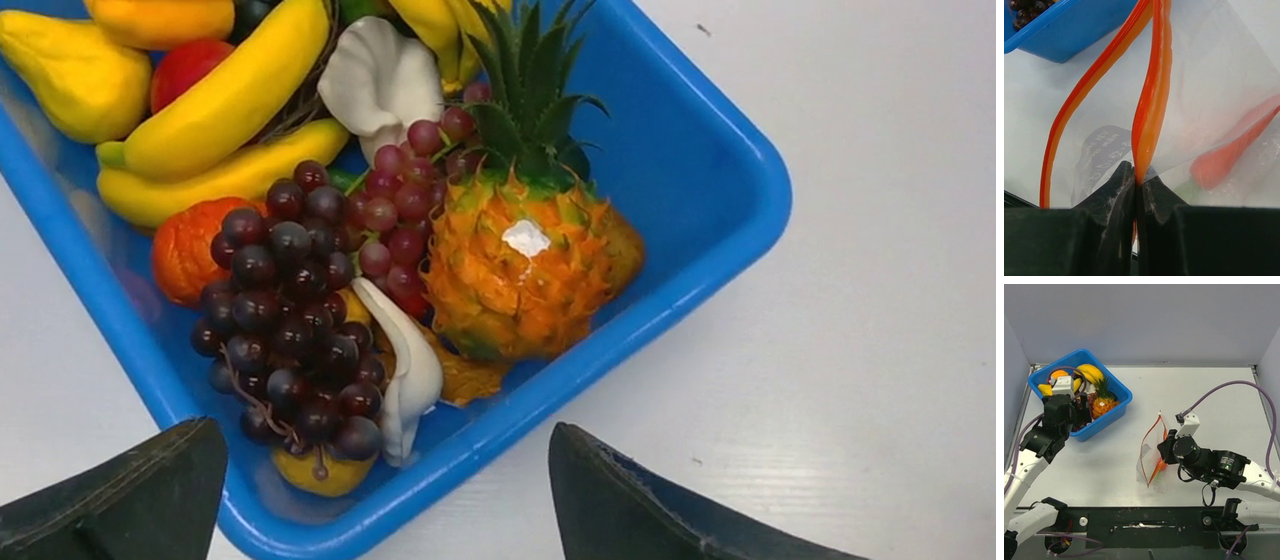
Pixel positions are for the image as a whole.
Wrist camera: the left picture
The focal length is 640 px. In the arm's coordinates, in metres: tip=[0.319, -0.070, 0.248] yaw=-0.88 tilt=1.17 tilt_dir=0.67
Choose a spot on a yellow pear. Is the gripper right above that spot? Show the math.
Yellow pear: pixel (70, 66)
Going straight down, the gripper lands at: (383, 482)
Error right in the picture ≈ -0.185 m
Error up in the picture ≈ 0.240 m
Picture right, in the arm's axes = (cos(yaw), sin(yaw)) = (cos(-0.88), sin(-0.88)) = (0.637, -0.771)
Picture up, in the arm's axes = (-sin(yaw), cos(yaw)) = (0.771, 0.637)
Move = error right × picture right + error up × picture up = -0.185 × (0.637, -0.771) + 0.240 × (0.771, 0.637) = (0.067, 0.296) m
New position = tip + move = (0.319, -0.070) + (0.067, 0.296) = (0.386, 0.226) m
Distance to move = √(0.067² + 0.296²) = 0.303 m
Lined up (within 0.02 m)? 0.303 ≥ 0.02, so no
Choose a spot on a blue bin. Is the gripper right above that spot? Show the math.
Blue bin: pixel (699, 192)
Going straight down, the gripper lands at: (383, 482)
Error right in the picture ≈ 0.164 m
Error up in the picture ≈ 0.154 m
Picture right, in the arm's axes = (cos(yaw), sin(yaw)) = (cos(-0.88), sin(-0.88)) = (0.637, -0.771)
Picture up, in the arm's axes = (-sin(yaw), cos(yaw)) = (0.771, 0.637)
Move = error right × picture right + error up × picture up = 0.164 × (0.637, -0.771) + 0.154 × (0.771, 0.637) = (0.223, -0.028) m
New position = tip + move = (0.319, -0.070) + (0.223, -0.028) = (0.542, -0.098) m
Distance to move = √(0.223² + (-0.028)²) = 0.225 m
Lined up (within 0.02 m)? 0.225 ≥ 0.02, so no
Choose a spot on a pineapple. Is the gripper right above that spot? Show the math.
Pineapple: pixel (525, 258)
Going straight down, the gripper lands at: (383, 482)
Error right in the picture ≈ 0.066 m
Error up in the picture ≈ 0.109 m
Picture right, in the arm's axes = (cos(yaw), sin(yaw)) = (cos(-0.88), sin(-0.88)) = (0.637, -0.771)
Picture up, in the arm's axes = (-sin(yaw), cos(yaw)) = (0.771, 0.637)
Move = error right × picture right + error up × picture up = 0.066 × (0.637, -0.771) + 0.109 × (0.771, 0.637) = (0.126, 0.019) m
New position = tip + move = (0.319, -0.070) + (0.126, 0.019) = (0.445, -0.051) m
Distance to move = √(0.126² + 0.019²) = 0.127 m
Lined up (within 0.02 m)? 0.127 ≥ 0.02, so no
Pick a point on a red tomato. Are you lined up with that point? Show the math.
Red tomato: pixel (185, 66)
Going straight down, the gripper lands at: (383, 482)
Error right in the picture ≈ -0.117 m
Error up in the picture ≈ 0.235 m
Picture right, in the arm's axes = (cos(yaw), sin(yaw)) = (cos(-0.88), sin(-0.88)) = (0.637, -0.771)
Picture up, in the arm's axes = (-sin(yaw), cos(yaw)) = (0.771, 0.637)
Move = error right × picture right + error up × picture up = -0.117 × (0.637, -0.771) + 0.235 × (0.771, 0.637) = (0.107, 0.240) m
New position = tip + move = (0.319, -0.070) + (0.107, 0.240) = (0.426, 0.170) m
Distance to move = √(0.107² + 0.240²) = 0.263 m
Lined up (within 0.02 m)? 0.263 ≥ 0.02, so no
